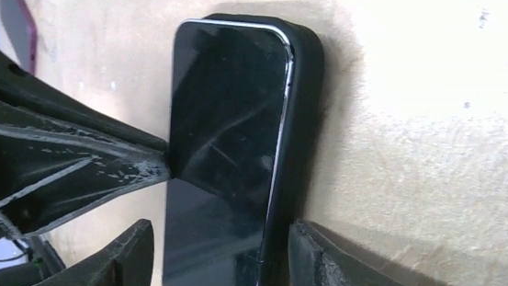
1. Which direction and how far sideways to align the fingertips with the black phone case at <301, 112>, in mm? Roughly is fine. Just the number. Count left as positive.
-26
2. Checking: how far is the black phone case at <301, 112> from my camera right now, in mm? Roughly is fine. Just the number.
126
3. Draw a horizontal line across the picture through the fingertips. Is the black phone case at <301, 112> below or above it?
above
